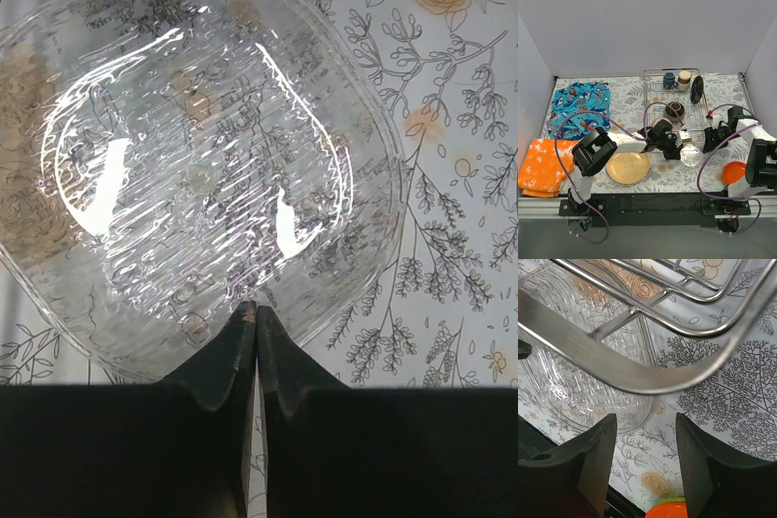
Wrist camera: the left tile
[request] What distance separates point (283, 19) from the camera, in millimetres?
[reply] Looks like 186 mm.
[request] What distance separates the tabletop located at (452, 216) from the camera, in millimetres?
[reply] Looks like 201 mm.
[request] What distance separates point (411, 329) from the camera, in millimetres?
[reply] Looks like 191 mm.
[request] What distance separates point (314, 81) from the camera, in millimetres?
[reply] Looks like 188 mm.
